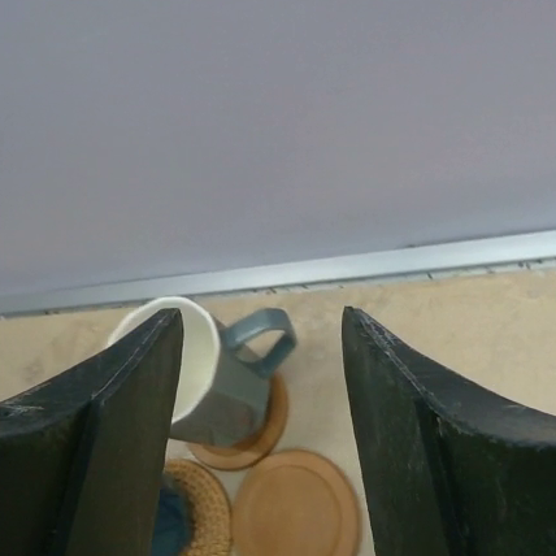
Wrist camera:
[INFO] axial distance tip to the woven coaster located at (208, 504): 1.7 cm
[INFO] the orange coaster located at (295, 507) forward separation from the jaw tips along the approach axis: 0.9 cm
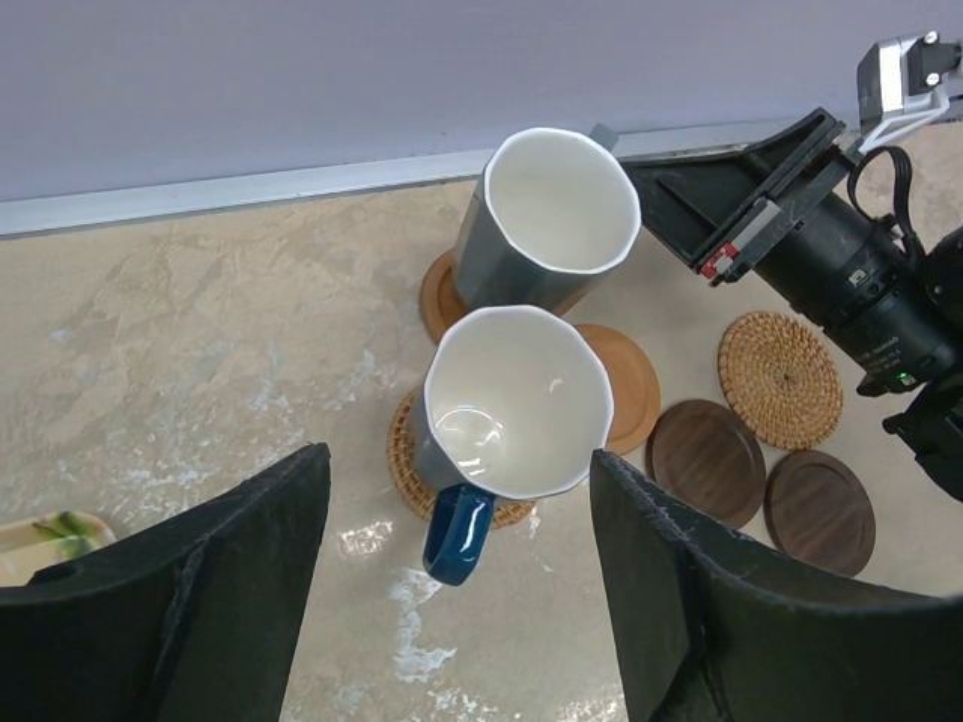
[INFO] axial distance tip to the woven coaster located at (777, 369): 20.6 cm
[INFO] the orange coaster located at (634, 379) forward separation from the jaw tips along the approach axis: 17.6 cm
